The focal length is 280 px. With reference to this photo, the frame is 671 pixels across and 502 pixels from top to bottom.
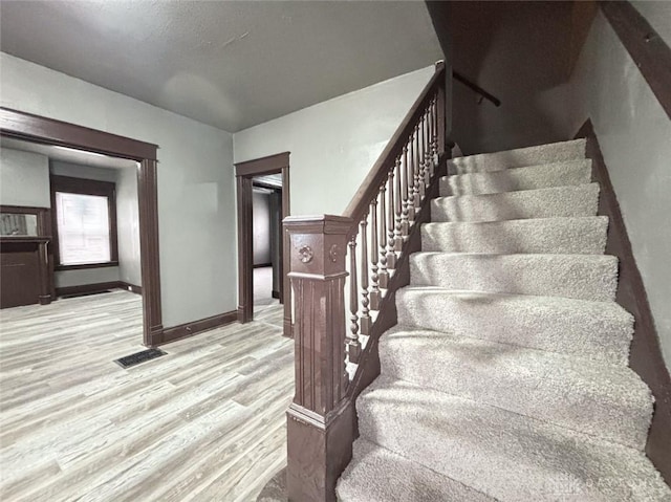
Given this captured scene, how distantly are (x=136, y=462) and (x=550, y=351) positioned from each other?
201 centimetres

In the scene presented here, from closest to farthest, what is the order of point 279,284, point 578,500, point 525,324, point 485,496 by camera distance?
point 578,500
point 485,496
point 525,324
point 279,284

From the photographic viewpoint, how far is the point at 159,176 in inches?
116

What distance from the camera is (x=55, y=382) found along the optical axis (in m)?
2.23

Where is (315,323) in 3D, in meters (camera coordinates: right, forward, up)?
(-0.08, 1.06, -0.27)

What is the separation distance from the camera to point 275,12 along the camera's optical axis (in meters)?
1.68

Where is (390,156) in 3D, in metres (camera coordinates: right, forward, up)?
(0.28, 1.46, 0.49)

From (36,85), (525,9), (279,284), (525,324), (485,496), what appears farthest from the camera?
(279,284)

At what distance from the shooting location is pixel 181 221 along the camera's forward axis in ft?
10.4

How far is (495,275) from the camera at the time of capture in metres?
1.45

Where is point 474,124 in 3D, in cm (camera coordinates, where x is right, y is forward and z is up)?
(159, 324, 146)

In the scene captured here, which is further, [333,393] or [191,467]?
[191,467]

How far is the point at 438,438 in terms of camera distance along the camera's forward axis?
102 centimetres

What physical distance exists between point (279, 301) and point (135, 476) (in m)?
3.61

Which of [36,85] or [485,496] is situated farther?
[36,85]

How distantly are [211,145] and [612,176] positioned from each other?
3605 mm

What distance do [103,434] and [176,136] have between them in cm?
275

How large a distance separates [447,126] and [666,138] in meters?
1.58

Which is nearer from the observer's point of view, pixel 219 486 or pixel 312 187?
pixel 219 486

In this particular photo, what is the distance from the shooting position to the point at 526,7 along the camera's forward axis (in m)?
3.06

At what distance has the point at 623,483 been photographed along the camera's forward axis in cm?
78

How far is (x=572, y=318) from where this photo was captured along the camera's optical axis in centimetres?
111

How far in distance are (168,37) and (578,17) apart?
3.47m
